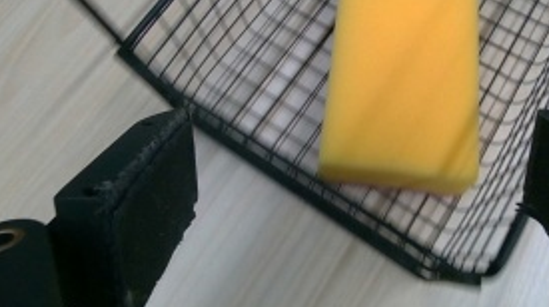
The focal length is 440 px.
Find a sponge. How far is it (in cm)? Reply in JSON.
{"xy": [406, 74], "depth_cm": 20.1}
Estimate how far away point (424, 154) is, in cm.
18.8
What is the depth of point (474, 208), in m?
0.210
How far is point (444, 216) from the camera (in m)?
0.209
